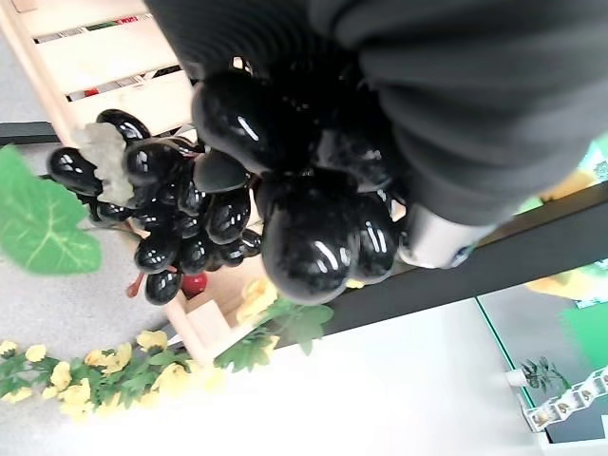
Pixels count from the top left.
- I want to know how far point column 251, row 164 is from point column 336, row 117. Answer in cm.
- I get 2.6 centimetres.
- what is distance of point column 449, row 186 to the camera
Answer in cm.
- Roughly 6.4 centimetres from the viewpoint.
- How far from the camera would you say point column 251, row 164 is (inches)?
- Looks like 3.3 inches.
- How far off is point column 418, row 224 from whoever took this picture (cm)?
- Roughly 8.3 centimetres from the viewpoint.
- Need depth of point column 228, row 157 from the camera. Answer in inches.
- Around 3.8 inches.
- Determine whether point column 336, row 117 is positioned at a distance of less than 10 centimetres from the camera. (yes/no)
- yes
